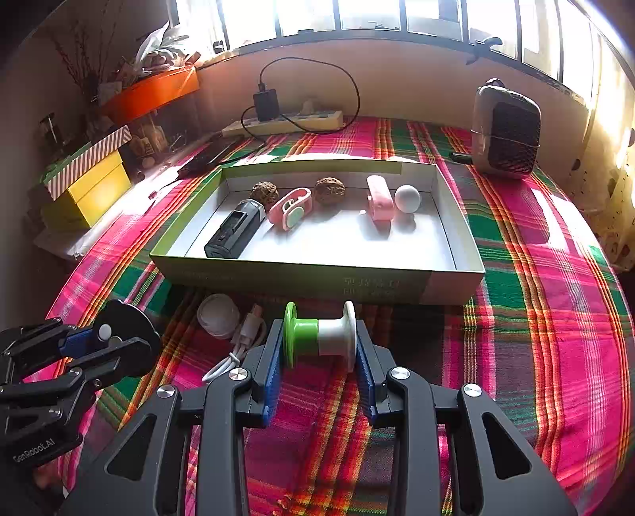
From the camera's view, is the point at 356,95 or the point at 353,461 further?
the point at 356,95

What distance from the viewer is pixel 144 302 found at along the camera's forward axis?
7.12 inches

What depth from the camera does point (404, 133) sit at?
0.39 metres

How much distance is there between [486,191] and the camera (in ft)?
0.79

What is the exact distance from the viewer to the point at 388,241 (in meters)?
0.20

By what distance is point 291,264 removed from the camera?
0.14m

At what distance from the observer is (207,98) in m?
0.50

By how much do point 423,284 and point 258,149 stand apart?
0.36m

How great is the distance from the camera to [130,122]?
1.184 feet

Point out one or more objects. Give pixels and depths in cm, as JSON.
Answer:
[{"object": "green-white spool", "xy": [319, 335], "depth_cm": 10.1}, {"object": "box", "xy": [317, 278], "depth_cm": 14.7}]

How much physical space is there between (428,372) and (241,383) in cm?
10.6

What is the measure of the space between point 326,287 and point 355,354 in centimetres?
6.1

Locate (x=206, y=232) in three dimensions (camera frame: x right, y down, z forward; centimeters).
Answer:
(-11.1, -3.5, 23.0)

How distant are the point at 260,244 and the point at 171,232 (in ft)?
0.27

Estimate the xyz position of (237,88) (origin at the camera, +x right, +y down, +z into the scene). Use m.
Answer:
(-0.196, -0.450, 0.473)

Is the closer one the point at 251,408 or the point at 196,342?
the point at 251,408

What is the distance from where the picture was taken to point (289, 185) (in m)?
0.26

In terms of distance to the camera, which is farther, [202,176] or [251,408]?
[202,176]
